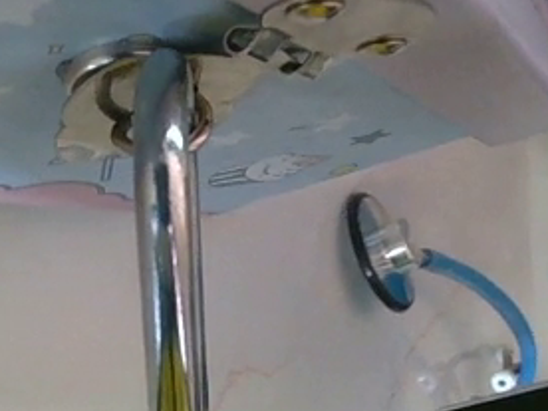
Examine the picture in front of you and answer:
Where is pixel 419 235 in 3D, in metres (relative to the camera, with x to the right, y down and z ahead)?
(0.066, 0.014, 0.366)

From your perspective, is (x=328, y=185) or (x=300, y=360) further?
(x=328, y=185)

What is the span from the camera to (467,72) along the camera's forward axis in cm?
9.7

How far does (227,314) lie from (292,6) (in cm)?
14.6

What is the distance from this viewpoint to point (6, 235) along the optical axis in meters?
0.14

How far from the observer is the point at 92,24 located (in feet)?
0.23

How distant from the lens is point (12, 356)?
0.453 feet

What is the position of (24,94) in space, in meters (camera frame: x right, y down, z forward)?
(-0.027, -0.012, 0.081)

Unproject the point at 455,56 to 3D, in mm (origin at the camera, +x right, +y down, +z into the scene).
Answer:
(20, -17, 90)

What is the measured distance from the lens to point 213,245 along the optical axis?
0.20m

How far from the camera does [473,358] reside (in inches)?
16.57

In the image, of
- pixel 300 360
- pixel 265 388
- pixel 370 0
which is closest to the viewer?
pixel 370 0

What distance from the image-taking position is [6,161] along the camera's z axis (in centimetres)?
10.1

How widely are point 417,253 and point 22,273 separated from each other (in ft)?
0.61

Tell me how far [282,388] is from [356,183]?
0.10 m

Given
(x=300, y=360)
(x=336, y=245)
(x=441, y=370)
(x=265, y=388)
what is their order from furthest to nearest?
(x=441, y=370) > (x=336, y=245) > (x=300, y=360) > (x=265, y=388)

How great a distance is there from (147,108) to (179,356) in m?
0.02

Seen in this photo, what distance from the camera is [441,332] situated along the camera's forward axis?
0.38 meters

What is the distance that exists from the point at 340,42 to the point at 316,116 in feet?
0.12

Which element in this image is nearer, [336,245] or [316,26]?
[316,26]

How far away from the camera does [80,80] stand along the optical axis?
0.249ft

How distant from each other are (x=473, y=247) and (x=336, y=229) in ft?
0.64

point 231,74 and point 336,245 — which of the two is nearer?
point 231,74
